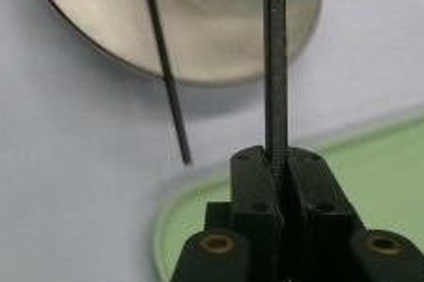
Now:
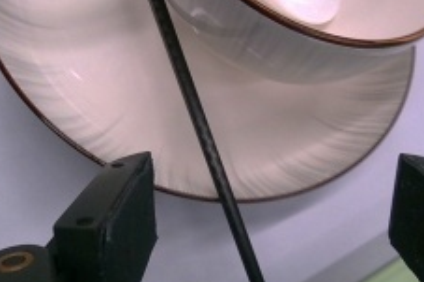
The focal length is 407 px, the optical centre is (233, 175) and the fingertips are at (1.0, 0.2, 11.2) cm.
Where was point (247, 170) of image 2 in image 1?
[188, 73]
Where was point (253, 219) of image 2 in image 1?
[189, 111]
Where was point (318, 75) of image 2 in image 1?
[238, 6]
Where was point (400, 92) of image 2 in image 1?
[305, 30]
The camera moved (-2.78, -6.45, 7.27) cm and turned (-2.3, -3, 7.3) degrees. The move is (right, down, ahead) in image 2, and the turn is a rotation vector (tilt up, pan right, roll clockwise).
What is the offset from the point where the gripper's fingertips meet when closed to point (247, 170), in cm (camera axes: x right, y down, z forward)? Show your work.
Match in image 1: (188, 73)
Lens distortion: small
With the camera's turn undone = (188, 73) rotated by (2.3, 3, -7.3) degrees = (195, 61)
Disparity in y = 61 − 170 = -109 px
Pixels from centre = 61 − 175 = -114 px
Depth = (focal length × move down − pixels from centre × move ahead) / disparity = (407 × (-6.45) − (-114) × 7.27) / (-109) = (-2625.15 − (-828.78)) / (-109) = -1796.37 / (-109) = 16.5 cm
Right of the camera = (x − centre x) × depth / focal length = (247 − 233) × 16.5 / 407 = 0.6 cm
Down from the camera = (y − centre y) × depth / focal length = (170 − 175) × 16.5 / 407 = -0.2 cm
Offset = (right, down, depth) − fingertips = (0.6, -0.2, 16.5) − (1.0, 0.2, 11.2) = (-0.4, -0.4, 5.3) cm
Would closing now pinch that exact spot? no
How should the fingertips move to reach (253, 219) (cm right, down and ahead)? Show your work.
Match in image 1: (189, 111)
Lens distortion: small
With the camera's turn undone = (189, 111) rotated by (2.3, 3, -7.3) degrees = (201, 99)
Disparity in y = 99 − 219 = -120 px
Pixels from centre = 99 − 175 = -76 px
Depth = (focal length × move down − pixels from centre × move ahead) / disparity = (407 × (-6.45) − (-76) × 7.27) / (-120) = (-2625.15 − (-552.52)) / (-120) = -2072.63 / (-120) = 17.3 cm
Right of the camera = (x − centre x) × depth / focal length = (253 − 233) × 17.3 / 407 = 0.9 cm
Down from the camera = (y − centre y) × depth / focal length = (219 − 175) × 17.3 / 407 = 1.9 cm
Offset = (right, down, depth) − fingertips = (0.9, 1.9, 17.3) − (1.0, 0.2, 11.2) = (-0.1, 1.7, 6.1) cm
Would closing now pinch that exact spot? no
